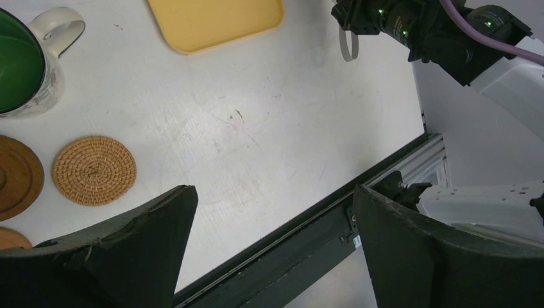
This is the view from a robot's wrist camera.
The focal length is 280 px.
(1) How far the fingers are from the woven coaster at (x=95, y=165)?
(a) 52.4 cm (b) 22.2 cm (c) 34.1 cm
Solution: (c) 34.1 cm
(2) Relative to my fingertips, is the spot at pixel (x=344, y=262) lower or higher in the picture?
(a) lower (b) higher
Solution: (a) lower
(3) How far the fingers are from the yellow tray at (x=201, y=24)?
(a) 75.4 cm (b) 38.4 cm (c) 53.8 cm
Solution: (b) 38.4 cm
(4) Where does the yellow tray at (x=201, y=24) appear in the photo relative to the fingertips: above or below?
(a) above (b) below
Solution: (a) above
